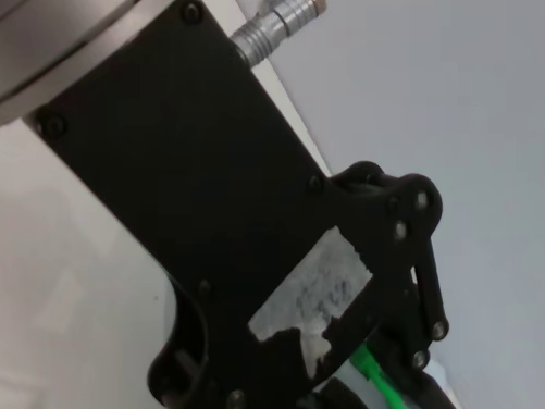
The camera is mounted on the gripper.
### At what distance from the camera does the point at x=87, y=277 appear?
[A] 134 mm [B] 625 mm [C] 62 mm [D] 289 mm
D

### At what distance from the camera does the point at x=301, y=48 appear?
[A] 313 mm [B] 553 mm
B

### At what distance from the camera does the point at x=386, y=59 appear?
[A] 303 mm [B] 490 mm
B

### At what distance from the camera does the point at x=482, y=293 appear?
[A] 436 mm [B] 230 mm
A

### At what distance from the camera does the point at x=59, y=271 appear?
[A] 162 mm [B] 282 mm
B

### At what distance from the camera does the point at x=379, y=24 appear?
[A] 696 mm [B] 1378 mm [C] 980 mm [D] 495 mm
D

